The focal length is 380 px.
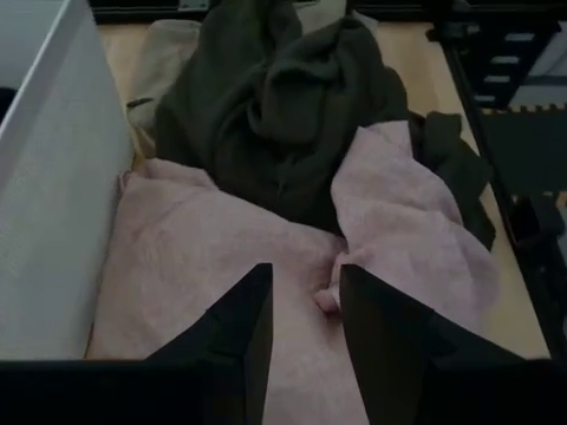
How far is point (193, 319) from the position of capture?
0.922ft

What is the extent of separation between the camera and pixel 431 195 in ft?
1.190

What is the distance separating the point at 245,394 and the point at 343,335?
263mm

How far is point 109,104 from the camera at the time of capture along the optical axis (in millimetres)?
402

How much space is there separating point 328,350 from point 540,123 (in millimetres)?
1914

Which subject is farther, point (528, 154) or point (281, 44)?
point (528, 154)

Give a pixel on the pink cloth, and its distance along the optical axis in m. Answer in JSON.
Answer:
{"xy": [223, 255], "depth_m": 0.317}

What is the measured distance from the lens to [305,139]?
15.21 inches

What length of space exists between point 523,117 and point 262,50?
1.724 m

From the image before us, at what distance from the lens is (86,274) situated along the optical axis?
0.362 m

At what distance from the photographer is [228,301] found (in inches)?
3.16

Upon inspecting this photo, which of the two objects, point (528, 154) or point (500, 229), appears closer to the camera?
point (500, 229)

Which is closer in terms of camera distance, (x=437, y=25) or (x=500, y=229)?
(x=500, y=229)

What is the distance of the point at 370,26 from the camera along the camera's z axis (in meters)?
0.632

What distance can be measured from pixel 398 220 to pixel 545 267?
0.674 ft

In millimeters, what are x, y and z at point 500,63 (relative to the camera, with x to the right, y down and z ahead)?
(422, -291, 753)

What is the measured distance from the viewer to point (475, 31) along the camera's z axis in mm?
700

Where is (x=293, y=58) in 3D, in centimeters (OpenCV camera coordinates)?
(1.1, -17.1, 42.6)
